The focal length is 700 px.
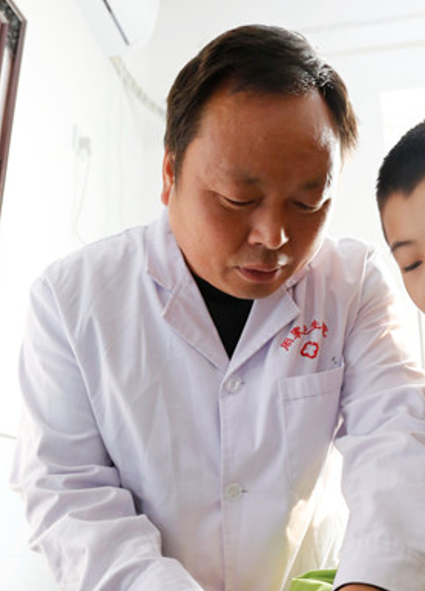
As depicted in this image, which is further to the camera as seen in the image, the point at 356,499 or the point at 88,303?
the point at 88,303

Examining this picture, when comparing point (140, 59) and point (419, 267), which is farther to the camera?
point (140, 59)

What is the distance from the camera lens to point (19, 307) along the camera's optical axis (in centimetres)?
194

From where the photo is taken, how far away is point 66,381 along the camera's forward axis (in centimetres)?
114

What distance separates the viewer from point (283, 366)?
1.10 m

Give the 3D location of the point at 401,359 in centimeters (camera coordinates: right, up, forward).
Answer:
(30, -10, 111)

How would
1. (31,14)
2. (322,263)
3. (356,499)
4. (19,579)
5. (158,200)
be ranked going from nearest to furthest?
(356,499)
(322,263)
(19,579)
(31,14)
(158,200)

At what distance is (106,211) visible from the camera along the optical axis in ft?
8.52

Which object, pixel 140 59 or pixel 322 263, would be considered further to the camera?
pixel 140 59

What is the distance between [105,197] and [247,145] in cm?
173

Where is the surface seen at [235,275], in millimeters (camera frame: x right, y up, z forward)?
(33, 26, 1020)

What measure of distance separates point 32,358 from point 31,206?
38.2 inches

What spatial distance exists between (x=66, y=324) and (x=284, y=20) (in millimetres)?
2112

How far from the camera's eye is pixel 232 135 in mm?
934

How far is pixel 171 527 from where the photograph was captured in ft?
3.50

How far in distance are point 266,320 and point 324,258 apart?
177 mm

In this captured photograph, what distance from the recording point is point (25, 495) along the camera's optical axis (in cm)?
106

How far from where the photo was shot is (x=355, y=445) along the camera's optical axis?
3.19ft

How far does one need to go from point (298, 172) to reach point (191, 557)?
0.60 m

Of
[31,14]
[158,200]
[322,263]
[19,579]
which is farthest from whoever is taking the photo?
[158,200]

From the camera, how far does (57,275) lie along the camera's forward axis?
1204 millimetres

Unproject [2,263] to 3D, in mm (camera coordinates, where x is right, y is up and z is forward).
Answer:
(-549, 78, 1873)

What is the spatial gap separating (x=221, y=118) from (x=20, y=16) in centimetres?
131
